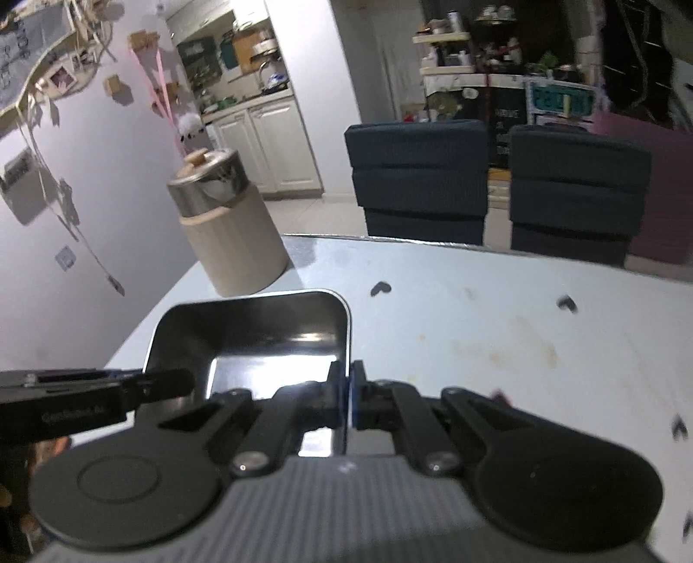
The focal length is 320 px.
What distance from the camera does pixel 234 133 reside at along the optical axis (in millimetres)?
2275

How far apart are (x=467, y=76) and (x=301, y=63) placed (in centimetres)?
101.2

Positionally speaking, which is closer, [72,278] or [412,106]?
[72,278]

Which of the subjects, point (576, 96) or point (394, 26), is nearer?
point (576, 96)

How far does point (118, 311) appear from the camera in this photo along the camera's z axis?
860 millimetres

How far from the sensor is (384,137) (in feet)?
2.432

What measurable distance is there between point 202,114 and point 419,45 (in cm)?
201.7

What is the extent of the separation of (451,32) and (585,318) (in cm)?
180.2

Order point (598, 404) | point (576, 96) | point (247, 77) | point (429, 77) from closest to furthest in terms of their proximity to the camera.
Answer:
point (598, 404) < point (576, 96) < point (429, 77) < point (247, 77)

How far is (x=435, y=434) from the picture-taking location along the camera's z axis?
0.214ft

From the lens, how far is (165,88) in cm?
77.6

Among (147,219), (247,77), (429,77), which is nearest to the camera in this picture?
(147,219)

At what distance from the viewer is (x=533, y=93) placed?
1255 millimetres

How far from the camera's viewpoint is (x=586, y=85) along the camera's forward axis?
3.466 feet

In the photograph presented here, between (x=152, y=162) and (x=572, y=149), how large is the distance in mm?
1195

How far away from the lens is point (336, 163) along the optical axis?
211.6cm

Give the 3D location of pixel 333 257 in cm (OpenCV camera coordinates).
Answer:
(-2.6, -6.3, 54.3)

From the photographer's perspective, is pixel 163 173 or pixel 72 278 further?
pixel 163 173

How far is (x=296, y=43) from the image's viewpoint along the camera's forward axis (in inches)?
60.69

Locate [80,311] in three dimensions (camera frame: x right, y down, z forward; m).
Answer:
(-0.830, 0.049, 0.742)

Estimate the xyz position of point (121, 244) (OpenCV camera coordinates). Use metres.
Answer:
(-0.725, -0.164, 0.837)

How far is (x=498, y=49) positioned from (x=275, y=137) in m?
1.679

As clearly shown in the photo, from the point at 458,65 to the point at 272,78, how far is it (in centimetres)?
129.2
